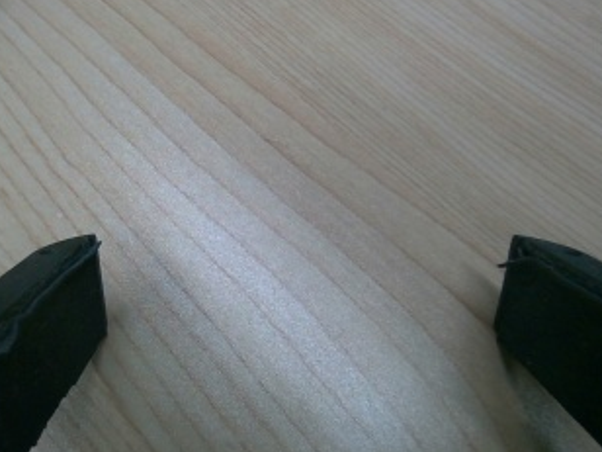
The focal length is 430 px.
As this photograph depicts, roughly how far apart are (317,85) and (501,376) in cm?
9.2

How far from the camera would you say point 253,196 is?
0.11 meters

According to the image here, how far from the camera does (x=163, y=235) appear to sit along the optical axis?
10.5 centimetres

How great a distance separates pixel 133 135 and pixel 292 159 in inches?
1.81

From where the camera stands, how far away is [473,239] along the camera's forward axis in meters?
0.11

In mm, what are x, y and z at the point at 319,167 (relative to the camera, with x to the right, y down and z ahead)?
(5, -16, 118)

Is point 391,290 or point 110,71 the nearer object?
point 391,290

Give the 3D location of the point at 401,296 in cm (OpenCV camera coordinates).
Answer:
(2.3, 1.7, 10.3)

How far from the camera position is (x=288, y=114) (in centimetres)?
12.5

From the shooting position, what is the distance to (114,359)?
9.1 centimetres

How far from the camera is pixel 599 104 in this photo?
13.6 cm

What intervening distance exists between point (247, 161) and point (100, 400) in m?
0.07

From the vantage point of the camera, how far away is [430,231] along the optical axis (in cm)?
11.1

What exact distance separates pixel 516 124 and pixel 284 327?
92 millimetres

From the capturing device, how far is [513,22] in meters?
0.15

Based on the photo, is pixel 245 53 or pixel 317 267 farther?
pixel 245 53

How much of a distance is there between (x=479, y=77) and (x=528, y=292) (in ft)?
0.28

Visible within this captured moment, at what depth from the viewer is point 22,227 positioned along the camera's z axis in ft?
0.34

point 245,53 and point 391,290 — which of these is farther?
point 245,53

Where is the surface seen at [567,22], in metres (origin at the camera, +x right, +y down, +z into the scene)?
(0.091, -0.070, 0.153)

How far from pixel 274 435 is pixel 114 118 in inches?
3.76
